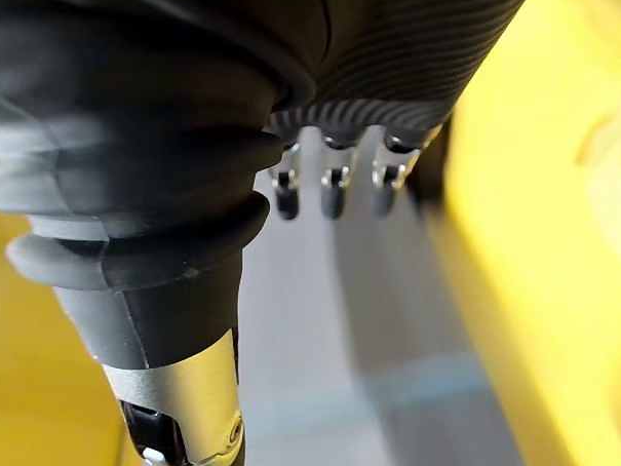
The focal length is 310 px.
(1) Which would the camera see as farther away: the spot at pixel (230, 372) or the spot at pixel (268, 109)?
[A] the spot at pixel (268, 109)
[B] the spot at pixel (230, 372)
Solution: [B]
(2) For the spot at pixel (482, 8) and the spot at pixel (296, 118), whose distance to the camera is larger?
[A] the spot at pixel (296, 118)
[B] the spot at pixel (482, 8)
Solution: [A]
(3) Any idea how far the spot at pixel (168, 380) is from the spot at pixel (268, 109)?
[A] 0.256 metres
[B] 0.133 metres
[C] 0.069 metres
Solution: [C]
(4) The spot at pixel (168, 380) — depth?
[A] 0.076 metres
[B] 0.158 metres
[C] 0.109 metres
[D] 0.053 metres
Solution: [A]
(5) Distance, the spot at pixel (230, 372) to the spot at pixel (482, 8)?
[A] 0.109 metres
[B] 0.190 metres
Solution: [A]
